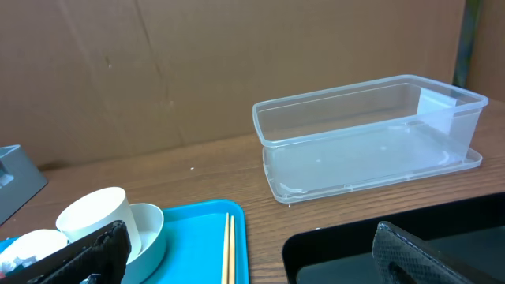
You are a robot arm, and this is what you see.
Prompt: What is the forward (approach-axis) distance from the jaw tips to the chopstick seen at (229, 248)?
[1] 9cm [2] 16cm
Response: [2] 16cm

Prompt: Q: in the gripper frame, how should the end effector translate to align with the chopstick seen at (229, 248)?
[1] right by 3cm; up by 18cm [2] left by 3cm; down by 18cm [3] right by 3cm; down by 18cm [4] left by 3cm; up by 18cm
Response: [2] left by 3cm; down by 18cm

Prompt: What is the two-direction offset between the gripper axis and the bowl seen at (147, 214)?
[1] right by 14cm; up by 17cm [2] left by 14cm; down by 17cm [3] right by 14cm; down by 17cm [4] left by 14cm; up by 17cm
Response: [2] left by 14cm; down by 17cm

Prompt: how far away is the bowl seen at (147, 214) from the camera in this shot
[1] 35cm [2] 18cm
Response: [1] 35cm

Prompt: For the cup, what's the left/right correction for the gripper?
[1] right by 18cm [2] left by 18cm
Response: [2] left by 18cm

